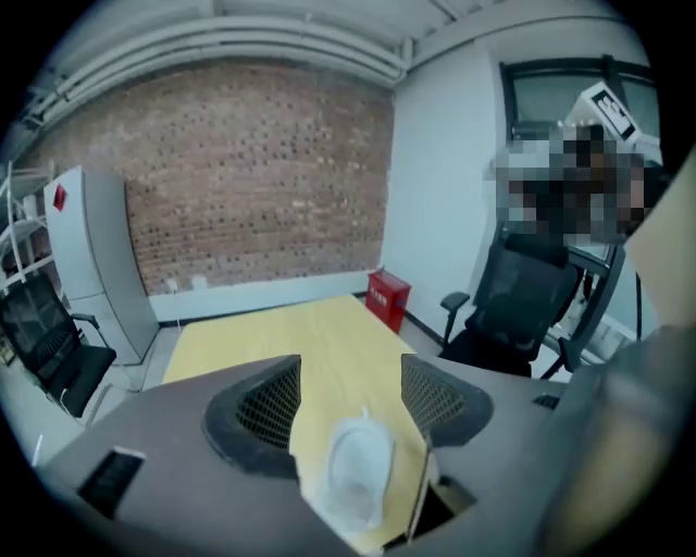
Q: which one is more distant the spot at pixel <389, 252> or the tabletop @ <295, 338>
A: The spot at pixel <389, 252>
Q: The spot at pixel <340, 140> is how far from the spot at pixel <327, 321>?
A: 162.8 cm
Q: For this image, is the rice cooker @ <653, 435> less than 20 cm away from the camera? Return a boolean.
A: This photo doesn't show any rice cooker.
